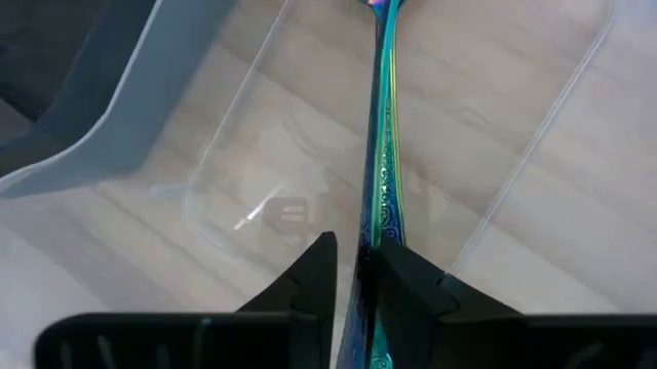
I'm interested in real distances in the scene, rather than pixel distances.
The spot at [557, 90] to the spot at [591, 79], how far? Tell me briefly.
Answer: They're about 0.012 m apart.
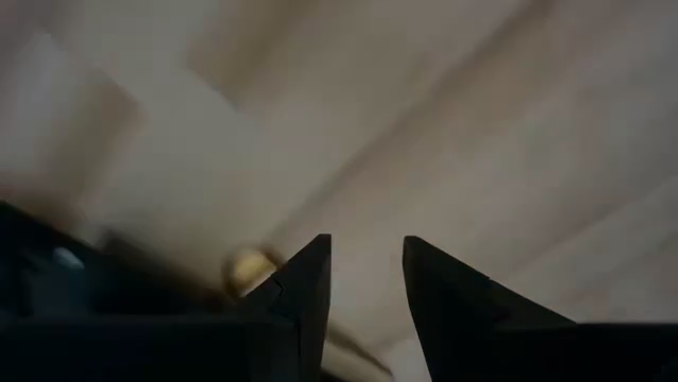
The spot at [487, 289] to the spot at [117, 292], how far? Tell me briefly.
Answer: They're about 0.205 m apart.
